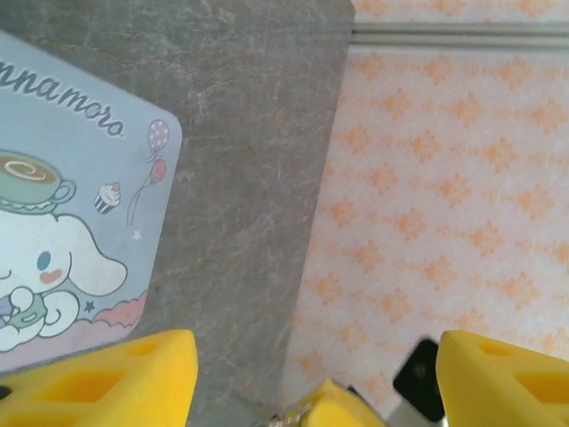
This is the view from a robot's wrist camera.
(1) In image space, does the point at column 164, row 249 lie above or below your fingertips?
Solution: Above.
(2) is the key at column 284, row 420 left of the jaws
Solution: Yes.
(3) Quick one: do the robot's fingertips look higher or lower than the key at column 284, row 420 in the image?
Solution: Higher.
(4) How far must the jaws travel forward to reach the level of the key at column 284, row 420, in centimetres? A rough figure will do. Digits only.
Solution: 5
